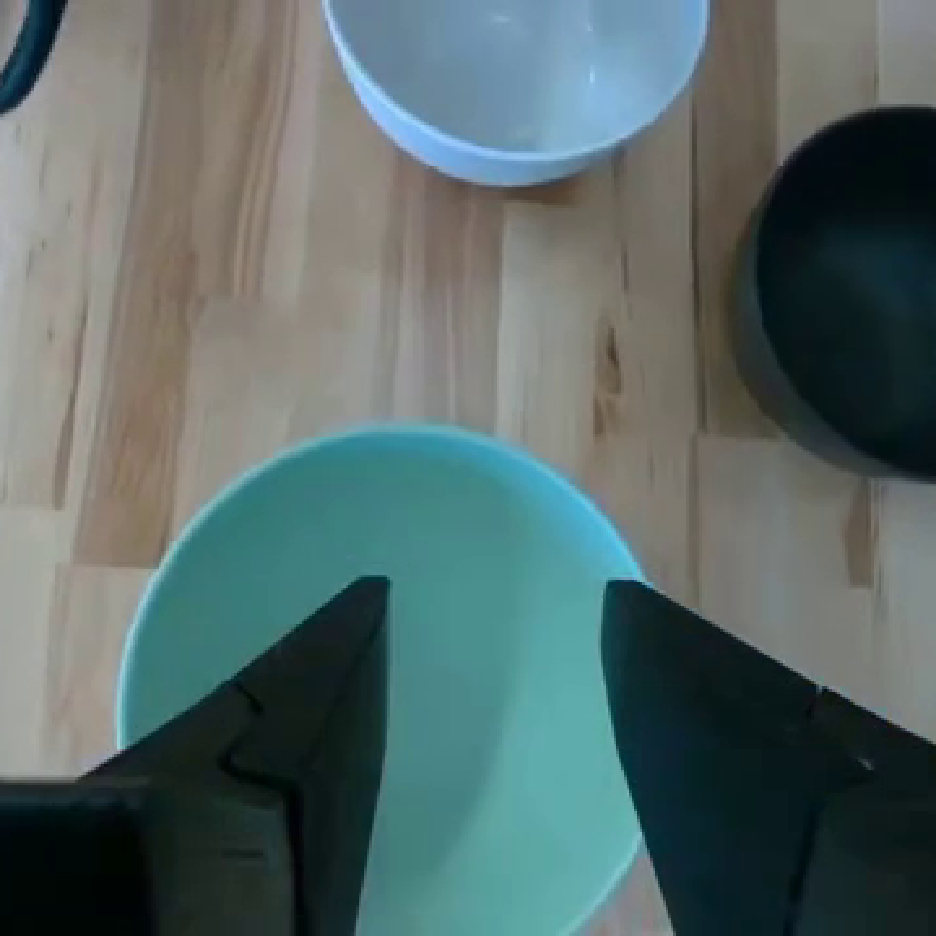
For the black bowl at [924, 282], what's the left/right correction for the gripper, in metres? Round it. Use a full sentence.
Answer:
For the fingers to line up with the black bowl at [924, 282], the hand should shift 0.21m to the right.
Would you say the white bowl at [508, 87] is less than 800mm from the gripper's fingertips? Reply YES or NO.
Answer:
YES.
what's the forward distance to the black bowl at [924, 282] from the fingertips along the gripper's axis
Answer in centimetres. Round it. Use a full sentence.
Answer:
In the pointing direction, the distance still to close between the jaws and the black bowl at [924, 282] is 29cm.
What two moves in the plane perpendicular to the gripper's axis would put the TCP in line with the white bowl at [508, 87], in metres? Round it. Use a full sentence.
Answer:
In the gripper frame, pointing the fingers straight at the white bowl at [508, 87] calls for a shift of 0.02m to the right and 0.09m up.
